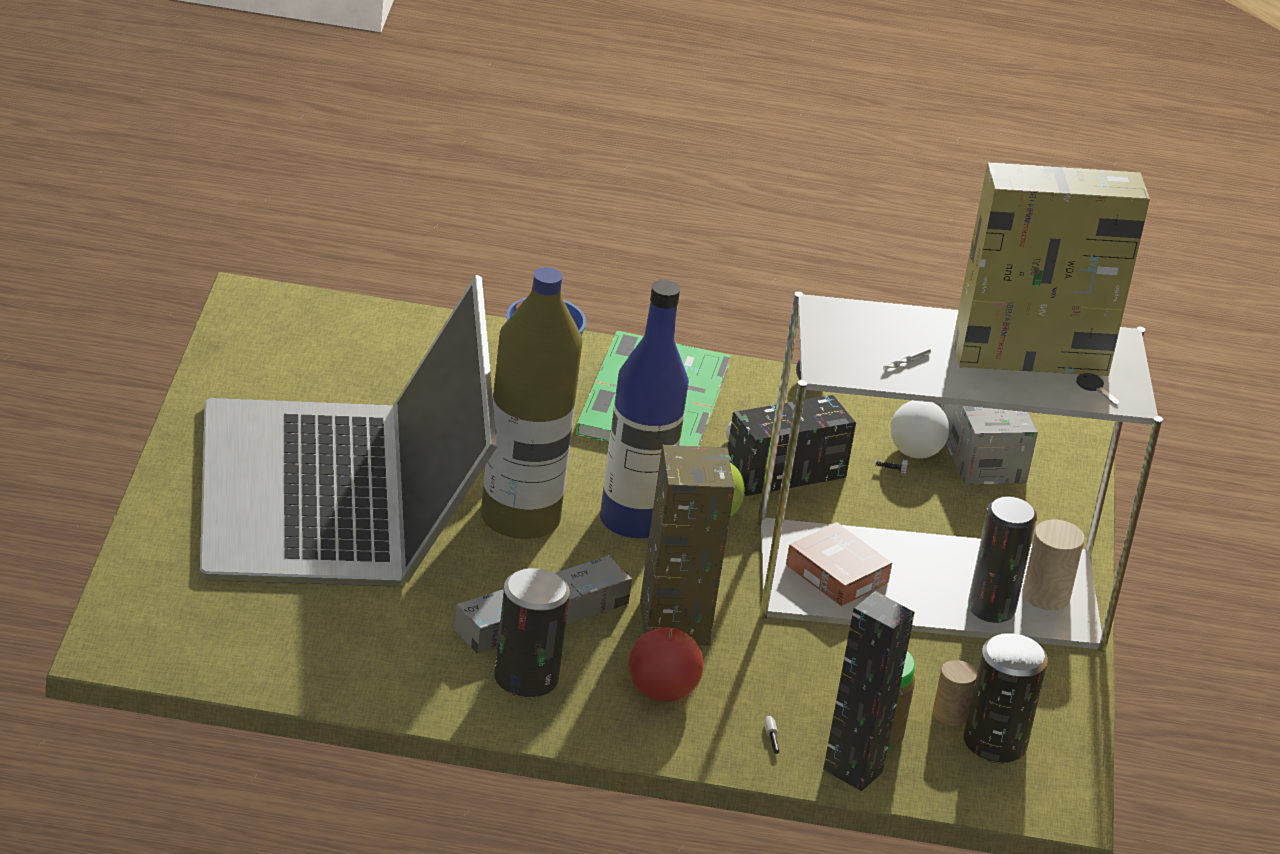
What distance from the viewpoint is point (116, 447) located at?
4820mm

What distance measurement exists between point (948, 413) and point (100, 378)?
5.185ft

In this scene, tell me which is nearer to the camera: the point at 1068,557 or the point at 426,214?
the point at 1068,557

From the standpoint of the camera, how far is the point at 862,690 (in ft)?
10.838

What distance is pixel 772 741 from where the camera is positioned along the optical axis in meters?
3.399

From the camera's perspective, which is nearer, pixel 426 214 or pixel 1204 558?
pixel 1204 558

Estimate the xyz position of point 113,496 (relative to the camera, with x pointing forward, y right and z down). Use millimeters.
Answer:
(4725, -737, 97)

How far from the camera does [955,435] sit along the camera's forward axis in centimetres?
384.5

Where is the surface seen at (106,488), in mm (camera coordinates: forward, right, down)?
(4738, -749, 86)

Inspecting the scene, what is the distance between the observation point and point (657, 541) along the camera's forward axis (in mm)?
3459

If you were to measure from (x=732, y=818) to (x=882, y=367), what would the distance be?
1.045 metres

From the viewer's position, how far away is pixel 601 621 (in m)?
3.540

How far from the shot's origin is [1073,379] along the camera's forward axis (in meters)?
3.466

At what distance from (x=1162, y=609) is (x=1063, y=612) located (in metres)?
1.191

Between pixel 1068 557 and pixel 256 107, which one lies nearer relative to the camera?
pixel 1068 557

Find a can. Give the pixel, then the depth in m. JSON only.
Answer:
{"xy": [1002, 559], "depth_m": 3.547}

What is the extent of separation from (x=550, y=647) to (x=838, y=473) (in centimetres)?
53.8

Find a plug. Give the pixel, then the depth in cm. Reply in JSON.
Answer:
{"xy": [772, 733], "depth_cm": 340.8}

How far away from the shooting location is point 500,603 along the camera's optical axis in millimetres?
3490
